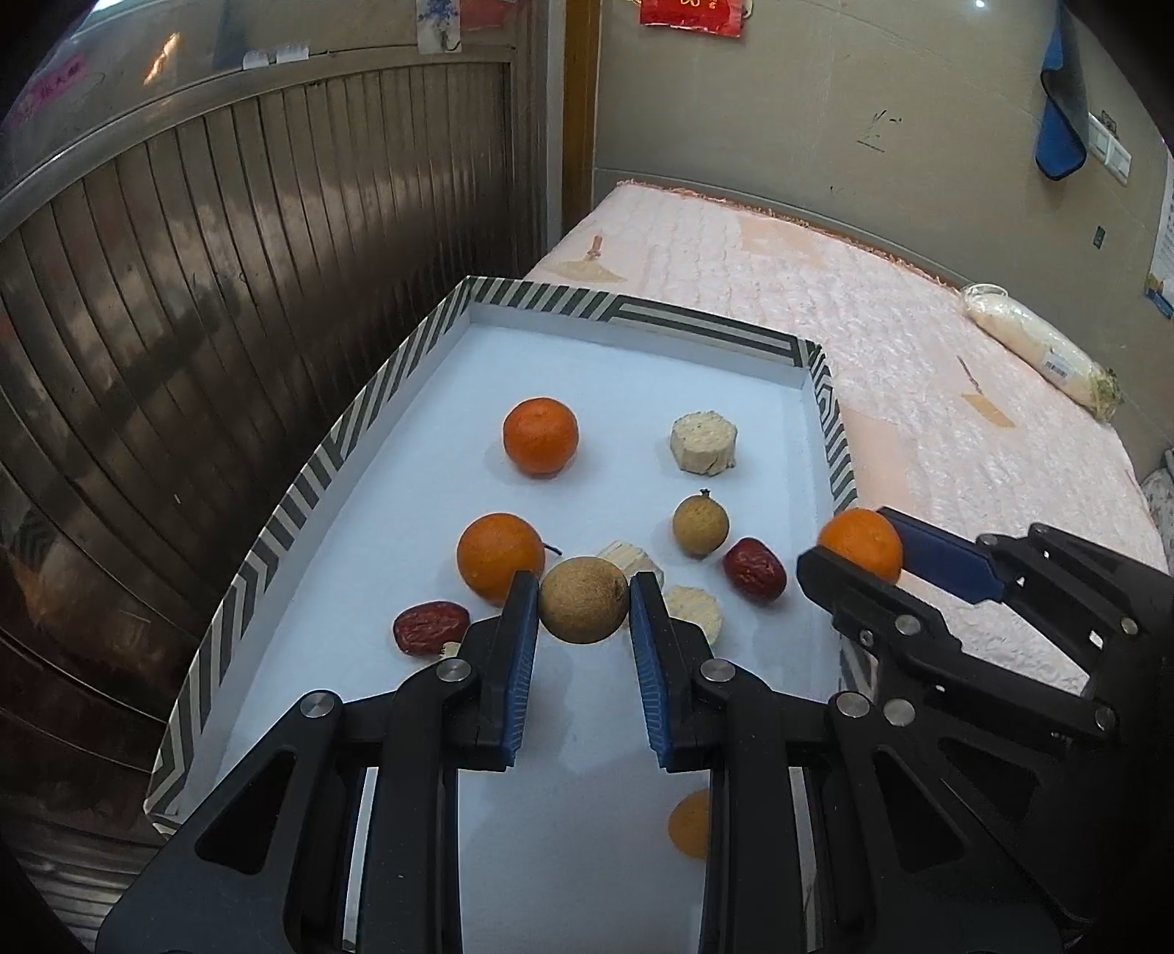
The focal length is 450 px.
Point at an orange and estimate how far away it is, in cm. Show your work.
Location: (540, 432)
Opposite edges: (540, 398), (540, 475)
Apparent size = 475 − 398 = 77 px
Real size ≈ 3.4 cm
Depth = focal length × real size / apparent size = 450 × 3.4 / 77 = 19.9 cm
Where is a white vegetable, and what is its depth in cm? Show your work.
Location: (703, 439)
Opposite edges: (670, 440), (734, 445)
Apparent size = √((734 − 670)² + (445 − 440)²) = 64 px
Real size ≈ 3.0 cm
Depth = focal length × real size / apparent size = 450 × 3.0 / 64 = 21.1 cm
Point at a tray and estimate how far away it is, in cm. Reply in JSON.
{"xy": [569, 859], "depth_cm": 10.8}
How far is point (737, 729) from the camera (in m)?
0.062
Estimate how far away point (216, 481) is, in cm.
23.4
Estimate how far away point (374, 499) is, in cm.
19.2
